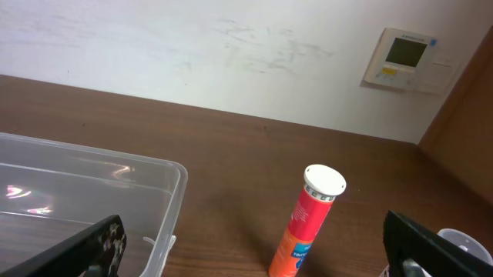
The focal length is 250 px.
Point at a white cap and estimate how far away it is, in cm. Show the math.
Location: (324, 179)
Opposite edges: (305, 170), (344, 190)
Size in pixels = √((344 - 305)² + (190 - 170)²) = 44 px
Actual size ≈ 3.3 cm
Depth = focal length · actual size / size in pixels = 250 · 3.3 / 44 = 18.8 cm
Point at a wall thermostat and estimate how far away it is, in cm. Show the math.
Location: (404, 53)
Opposite edges: (394, 87), (406, 32)
Size in pixels = √((406 - 394)² + (87 - 32)²) = 56 px
Actual size ≈ 12.8 cm
Depth = focal length · actual size / size in pixels = 250 · 12.8 / 56 = 57.1 cm
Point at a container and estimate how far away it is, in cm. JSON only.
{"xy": [71, 184], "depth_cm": 25.3}
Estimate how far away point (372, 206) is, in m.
0.412
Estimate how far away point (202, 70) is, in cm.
58.0
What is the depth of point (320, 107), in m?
0.646
